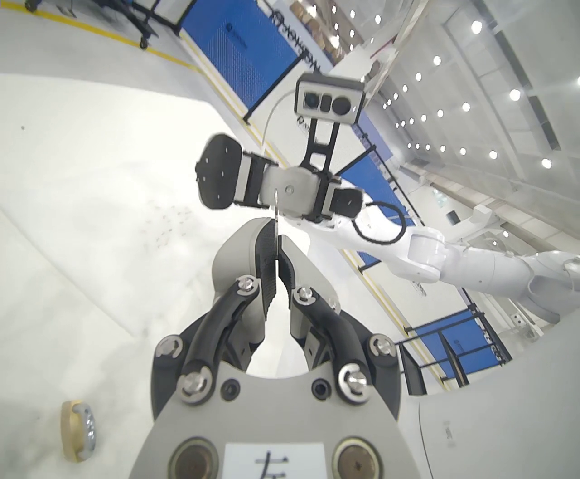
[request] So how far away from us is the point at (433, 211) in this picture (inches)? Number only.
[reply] 227.5
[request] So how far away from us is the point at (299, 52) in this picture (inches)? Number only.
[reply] 98.3
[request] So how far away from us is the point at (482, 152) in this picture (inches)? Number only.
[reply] 205.0
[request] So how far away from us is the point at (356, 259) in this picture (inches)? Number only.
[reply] 144.4
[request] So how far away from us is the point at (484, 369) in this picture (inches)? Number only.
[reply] 145.8
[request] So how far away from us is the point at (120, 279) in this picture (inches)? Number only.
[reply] 10.0
